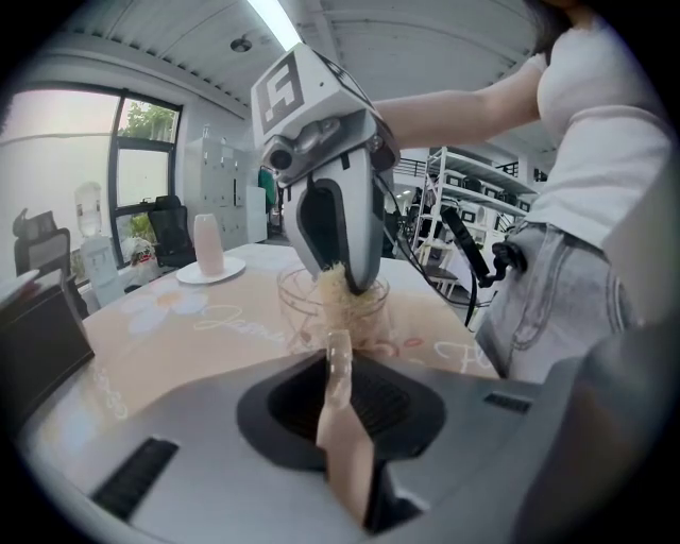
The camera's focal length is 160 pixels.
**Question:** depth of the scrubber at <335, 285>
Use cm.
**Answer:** About 10.3 centimeters.

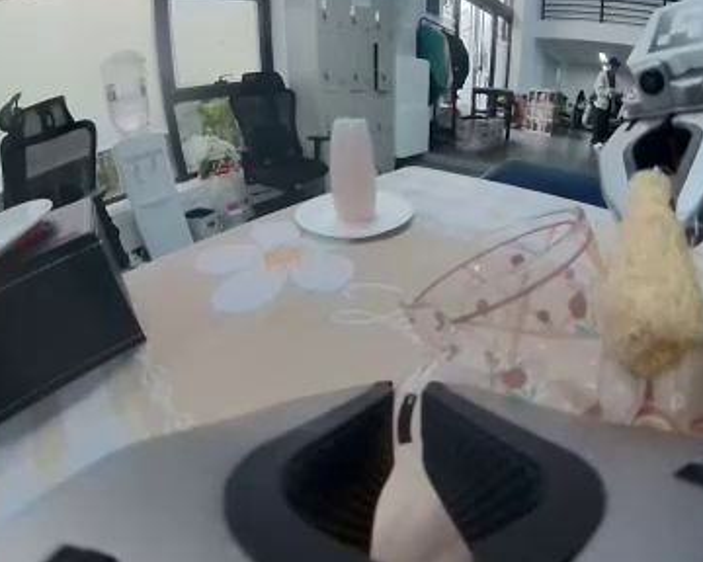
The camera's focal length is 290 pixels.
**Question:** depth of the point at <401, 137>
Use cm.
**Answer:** About 258.6 centimeters.

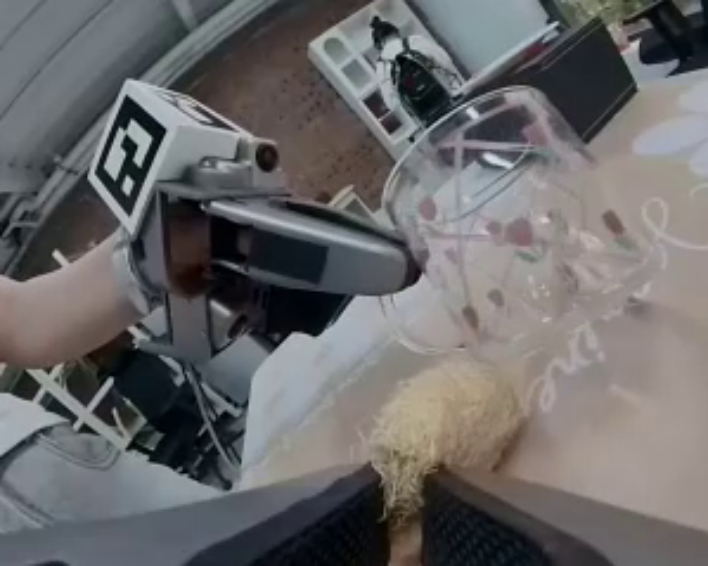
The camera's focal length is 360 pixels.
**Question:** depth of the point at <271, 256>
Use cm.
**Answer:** About 16.9 centimeters.

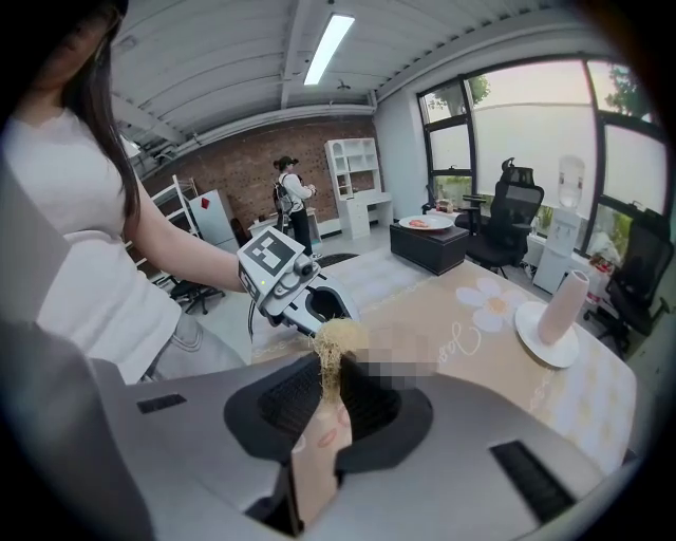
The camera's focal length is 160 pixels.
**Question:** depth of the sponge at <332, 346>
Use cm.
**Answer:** About 10.2 centimeters.

